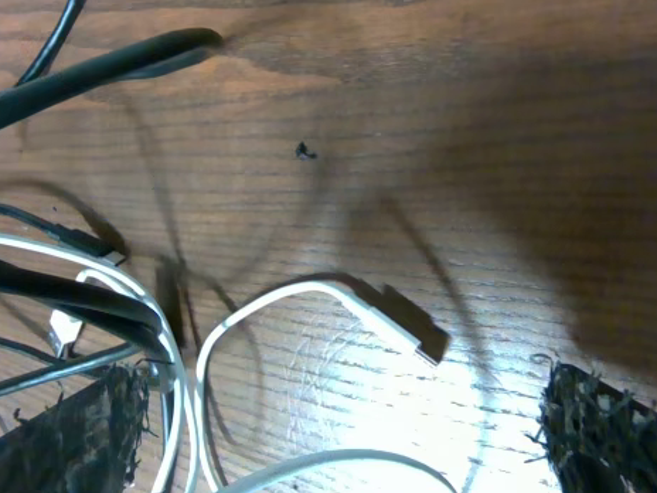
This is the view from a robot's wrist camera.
> Do you think the spot at (181, 24) or the spot at (632, 325) is closer to the camera?
the spot at (632, 325)
> How far off is the spot at (632, 325) from the spot at (206, 231) (cm)? No need to be exact.
13 cm
> Which is farther away in this picture, the spot at (608, 220) or the spot at (265, 26)?
the spot at (265, 26)
> Give me the range from the camera to the spot at (68, 19). Report lengths in cm. No need to be exact.
18 cm
